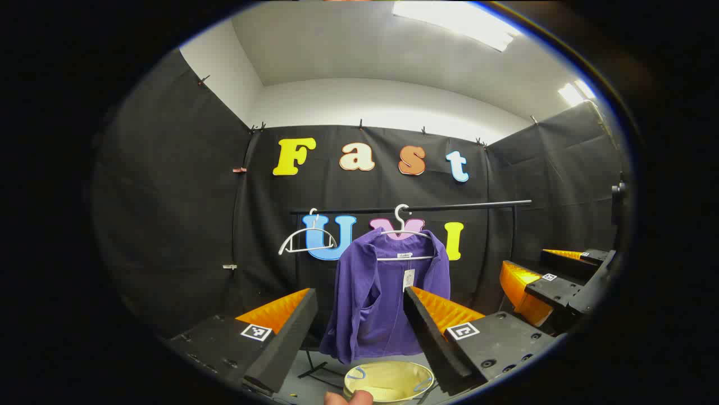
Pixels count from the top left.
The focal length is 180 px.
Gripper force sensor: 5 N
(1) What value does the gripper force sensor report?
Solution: 5 N
(2) Depth-wise, the black rail near x=460, y=206 or the purple jacket near x=387, y=292: which comes first?
Solution: The black rail.
(3) I need to know if pixel x=358, y=171 is closer than 0.6 metres to the camera. Answer yes or no.
Solution: No.
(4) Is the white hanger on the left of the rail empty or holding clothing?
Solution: The hanger on the left is empty.
(5) how far away is the black rail near x=460, y=206 from pixel x=248, y=310
Roughly is fine.
Solution: ~1.43 metres.
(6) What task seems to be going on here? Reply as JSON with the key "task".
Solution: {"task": "handling a garment on a hanger at a clothes rail"}
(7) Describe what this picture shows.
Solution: A fisheye view shows robot grippers with orange fingers in front of a purple jacket on a clothes rail, with colourful letters on a black curtain behind it and a pale yellow basket below.
